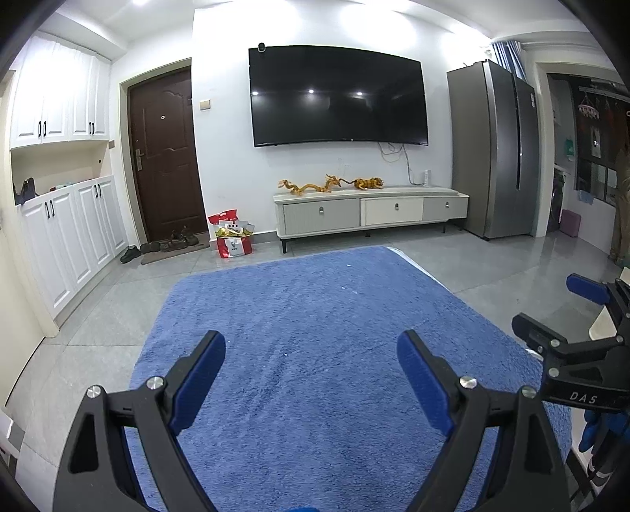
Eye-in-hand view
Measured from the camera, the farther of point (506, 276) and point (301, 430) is point (506, 276).
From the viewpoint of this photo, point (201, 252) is 6.7 ft away.
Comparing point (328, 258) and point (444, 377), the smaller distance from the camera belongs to point (444, 377).
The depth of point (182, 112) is 6.4 ft.
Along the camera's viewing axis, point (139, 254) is 7.0 ft out.
